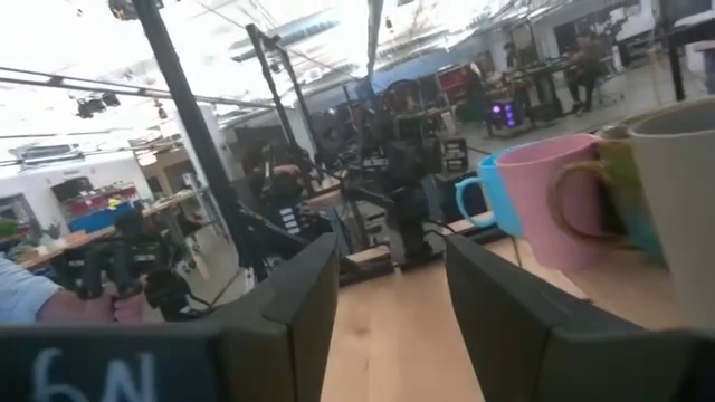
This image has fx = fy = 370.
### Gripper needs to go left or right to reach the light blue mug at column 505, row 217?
right

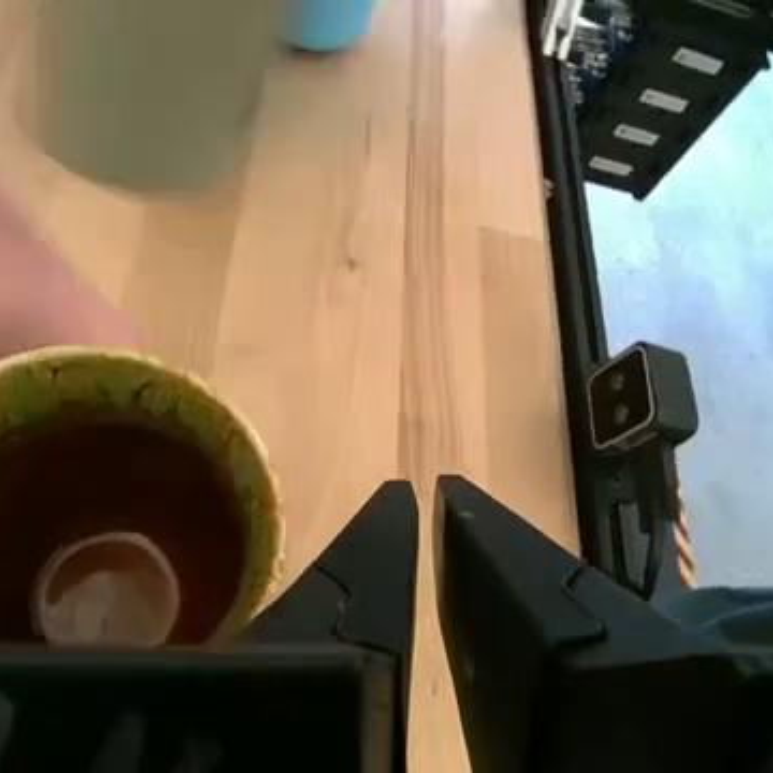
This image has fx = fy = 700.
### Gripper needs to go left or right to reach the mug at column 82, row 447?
left

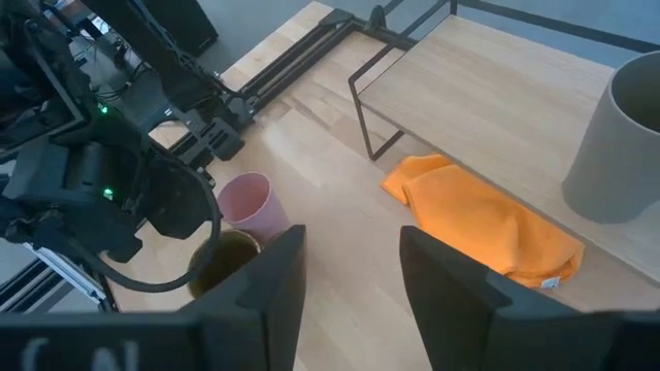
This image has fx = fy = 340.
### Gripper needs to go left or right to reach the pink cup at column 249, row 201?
left

